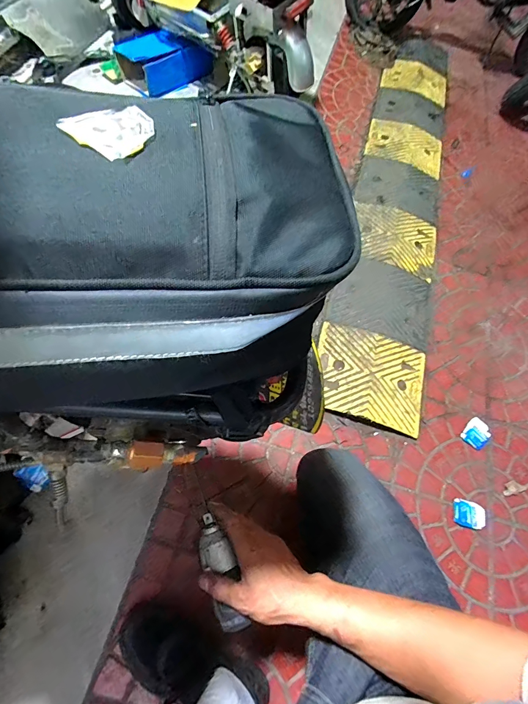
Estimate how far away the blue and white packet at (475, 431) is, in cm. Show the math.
Edge pixels: (465, 425), (488, 442)
Real size ≈ 7.5 cm
Apparent size = √((488 - 465)² + (442 - 425)²) = 29 px
Focal length ≈ 340 px
Distance from the camera = focal length · real size / apparent size = 340 · 7.5 / 29 = 87.9 cm
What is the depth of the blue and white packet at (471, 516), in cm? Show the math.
Edge pixels: (453, 514), (485, 514)
Real size ≈ 7.7 cm
Apparent size = 485 - 453 = 32 px
Distance from the camera = focal length · real size / apparent size = 340 · 7.7 / 32 = 81.8 cm
